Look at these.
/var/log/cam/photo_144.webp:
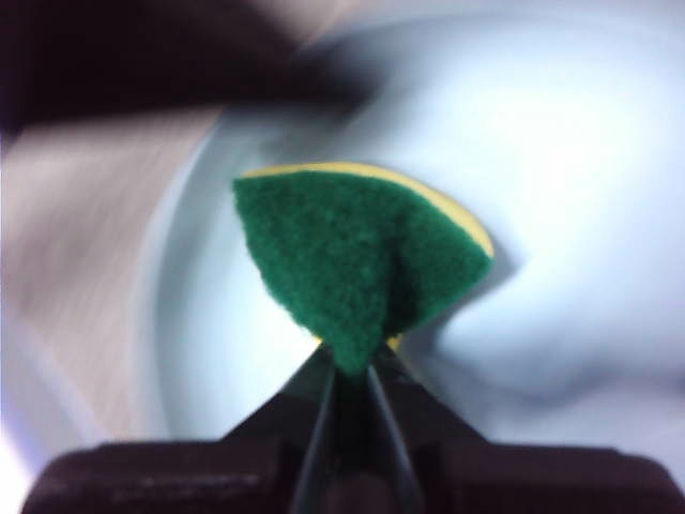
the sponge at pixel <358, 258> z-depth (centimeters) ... 12.8
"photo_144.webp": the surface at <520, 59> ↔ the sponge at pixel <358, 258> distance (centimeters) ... 11.8
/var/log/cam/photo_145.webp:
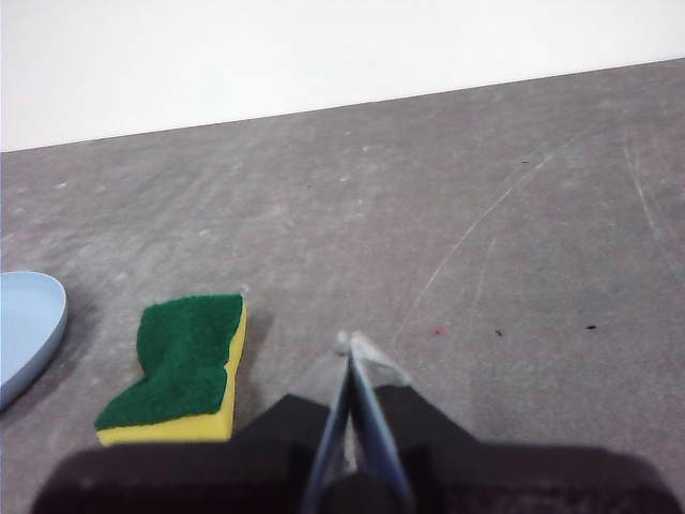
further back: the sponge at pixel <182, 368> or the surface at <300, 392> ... sponge at pixel <182, 368>
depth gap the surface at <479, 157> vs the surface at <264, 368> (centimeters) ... 21.0
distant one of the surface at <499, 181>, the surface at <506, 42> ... surface at <506, 42>
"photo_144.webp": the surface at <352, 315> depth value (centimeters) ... 12.0
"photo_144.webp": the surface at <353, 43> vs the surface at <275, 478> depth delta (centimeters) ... 13.4
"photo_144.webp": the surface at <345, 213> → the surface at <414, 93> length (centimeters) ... 9.2
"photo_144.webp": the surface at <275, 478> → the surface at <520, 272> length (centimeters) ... 17.3
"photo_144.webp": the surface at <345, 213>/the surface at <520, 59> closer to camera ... surface at <345, 213>
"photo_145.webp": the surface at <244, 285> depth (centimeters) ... 39.0
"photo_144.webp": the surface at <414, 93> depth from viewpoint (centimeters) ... 20.5
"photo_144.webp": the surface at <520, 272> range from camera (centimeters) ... 20.6
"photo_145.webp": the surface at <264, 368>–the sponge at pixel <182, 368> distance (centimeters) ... 5.3
